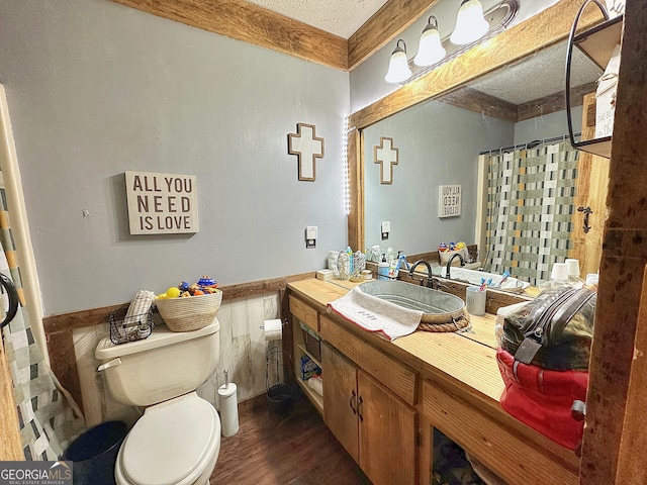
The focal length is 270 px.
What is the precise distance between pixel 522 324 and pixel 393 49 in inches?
63.8

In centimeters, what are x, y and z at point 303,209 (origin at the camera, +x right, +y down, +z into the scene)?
(-13, -22, 179)

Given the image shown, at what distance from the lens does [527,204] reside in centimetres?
112

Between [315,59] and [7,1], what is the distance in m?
1.40

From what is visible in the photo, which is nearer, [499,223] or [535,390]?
[535,390]

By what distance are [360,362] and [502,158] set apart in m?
1.10

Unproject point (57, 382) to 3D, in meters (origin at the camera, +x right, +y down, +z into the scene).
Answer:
(-1.19, 0.63, 1.19)

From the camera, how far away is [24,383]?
3.45ft

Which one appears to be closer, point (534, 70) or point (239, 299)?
point (534, 70)

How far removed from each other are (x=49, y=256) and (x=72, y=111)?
0.65 m

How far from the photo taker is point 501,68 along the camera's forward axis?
1.08m

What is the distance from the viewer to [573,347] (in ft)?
1.68

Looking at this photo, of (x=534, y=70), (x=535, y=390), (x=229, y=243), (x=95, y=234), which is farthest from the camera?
(x=229, y=243)

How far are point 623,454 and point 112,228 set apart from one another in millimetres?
1710

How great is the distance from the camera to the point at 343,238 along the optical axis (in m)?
1.98

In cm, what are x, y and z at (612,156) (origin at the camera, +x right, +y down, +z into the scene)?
(34, -10, 31)

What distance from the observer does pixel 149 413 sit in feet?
3.96

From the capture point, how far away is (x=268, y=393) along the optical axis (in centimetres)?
174

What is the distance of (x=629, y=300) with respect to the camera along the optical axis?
0.32 meters

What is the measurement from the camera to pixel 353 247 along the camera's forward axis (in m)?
1.95

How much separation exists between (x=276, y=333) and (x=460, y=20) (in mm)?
1770

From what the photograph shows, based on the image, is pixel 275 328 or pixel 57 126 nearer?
pixel 57 126

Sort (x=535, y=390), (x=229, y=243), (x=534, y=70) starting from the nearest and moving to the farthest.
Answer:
(x=535, y=390) → (x=534, y=70) → (x=229, y=243)
